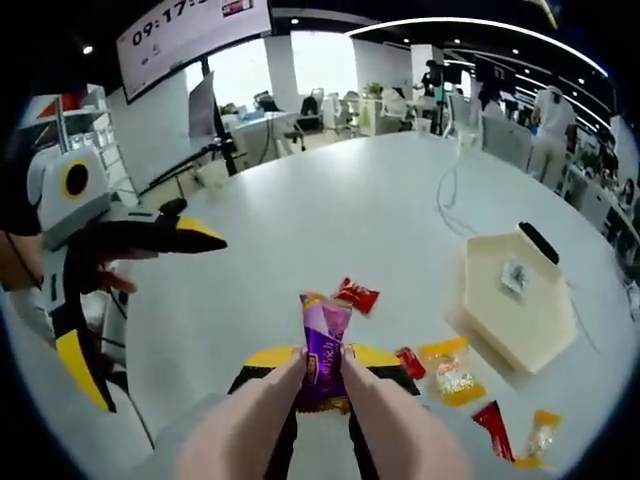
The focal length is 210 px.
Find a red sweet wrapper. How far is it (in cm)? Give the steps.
Pixel: (361, 297)
Opposite edges: (339, 287), (373, 304)
Size in pixels = √((373 - 339)² + (304 - 287)²) = 38 px
Physical size ≈ 4.3 cm
Depth = focal length · physical size / size in pixels = 210 · 4.3 / 38 = 23.8 cm
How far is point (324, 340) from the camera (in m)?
0.115
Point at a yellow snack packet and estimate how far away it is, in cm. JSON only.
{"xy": [452, 382], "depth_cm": 12.9}
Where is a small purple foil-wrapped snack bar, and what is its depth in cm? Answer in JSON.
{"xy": [325, 315], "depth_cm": 12.8}
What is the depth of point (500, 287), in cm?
20.0
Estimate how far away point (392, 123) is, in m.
3.180
